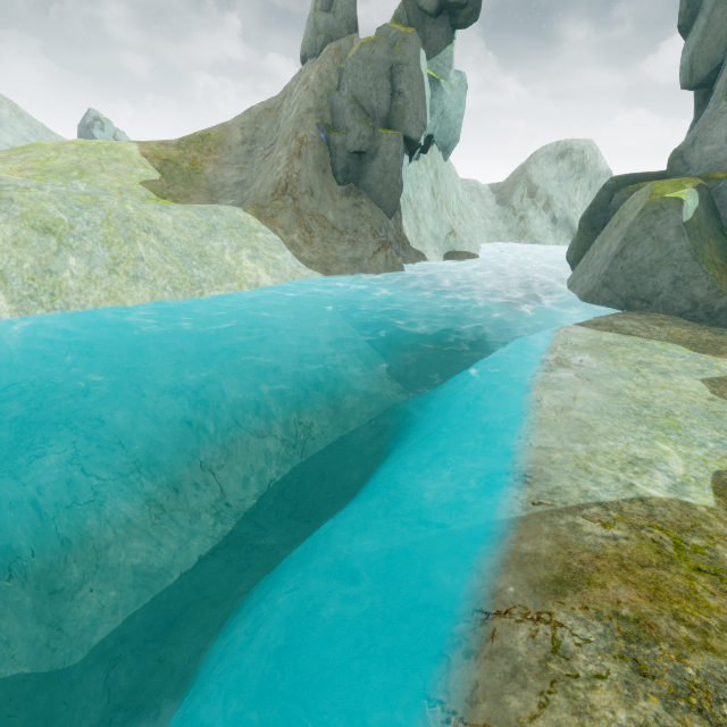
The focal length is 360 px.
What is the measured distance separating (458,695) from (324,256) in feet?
70.4

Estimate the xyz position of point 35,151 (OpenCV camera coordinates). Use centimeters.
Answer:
(-2082, -1346, 2309)

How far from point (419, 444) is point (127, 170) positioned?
26.5 meters

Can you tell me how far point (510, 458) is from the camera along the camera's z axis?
712 centimetres

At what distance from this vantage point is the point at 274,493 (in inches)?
561

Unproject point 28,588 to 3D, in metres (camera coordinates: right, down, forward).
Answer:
(-8.23, 5.55, 8.95)

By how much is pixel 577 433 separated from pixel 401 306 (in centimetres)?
1734

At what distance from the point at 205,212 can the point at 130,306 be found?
7.79m

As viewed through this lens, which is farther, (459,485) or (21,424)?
(21,424)

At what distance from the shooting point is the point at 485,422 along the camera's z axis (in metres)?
8.79

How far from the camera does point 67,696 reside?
28.2 feet

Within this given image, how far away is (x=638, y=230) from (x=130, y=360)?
22081 mm

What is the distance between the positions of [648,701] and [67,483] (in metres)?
12.2

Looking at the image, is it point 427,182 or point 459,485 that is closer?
point 459,485

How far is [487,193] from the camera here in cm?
5100

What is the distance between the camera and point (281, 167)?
944 inches

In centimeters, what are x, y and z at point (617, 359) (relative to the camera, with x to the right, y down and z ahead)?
(780, -12, 1116)

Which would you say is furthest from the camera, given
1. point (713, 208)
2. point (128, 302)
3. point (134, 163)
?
point (134, 163)

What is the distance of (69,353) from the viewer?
494 inches

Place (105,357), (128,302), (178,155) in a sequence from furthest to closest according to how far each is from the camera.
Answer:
(178,155) > (128,302) > (105,357)

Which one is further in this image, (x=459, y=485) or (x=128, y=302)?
(x=128, y=302)

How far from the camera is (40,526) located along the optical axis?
9164mm

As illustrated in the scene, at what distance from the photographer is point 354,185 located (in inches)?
1001
